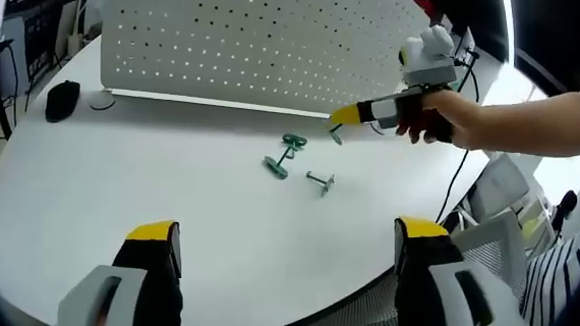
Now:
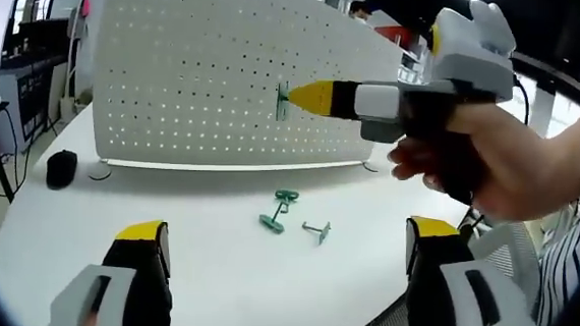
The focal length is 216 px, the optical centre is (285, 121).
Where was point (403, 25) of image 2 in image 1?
[429, 0]
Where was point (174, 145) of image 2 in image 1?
[184, 75]
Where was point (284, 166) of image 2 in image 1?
[294, 111]
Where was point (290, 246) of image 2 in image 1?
[293, 195]
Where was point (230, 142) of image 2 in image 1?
[243, 77]
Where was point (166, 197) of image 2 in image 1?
[169, 129]
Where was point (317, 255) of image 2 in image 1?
[320, 208]
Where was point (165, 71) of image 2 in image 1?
out of view
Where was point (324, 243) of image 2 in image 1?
[327, 196]
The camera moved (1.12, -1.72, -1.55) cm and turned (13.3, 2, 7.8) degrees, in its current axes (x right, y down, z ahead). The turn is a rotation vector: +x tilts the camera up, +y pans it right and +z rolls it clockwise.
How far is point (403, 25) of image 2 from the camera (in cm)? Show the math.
In image 1: (429, 0)
Lens distortion: too large to triangulate
Depth by eye ~ 375.8 cm
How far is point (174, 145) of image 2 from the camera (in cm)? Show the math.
In image 1: (184, 75)
Lens distortion: too large to triangulate
Depth by eye ~ 36.1 cm
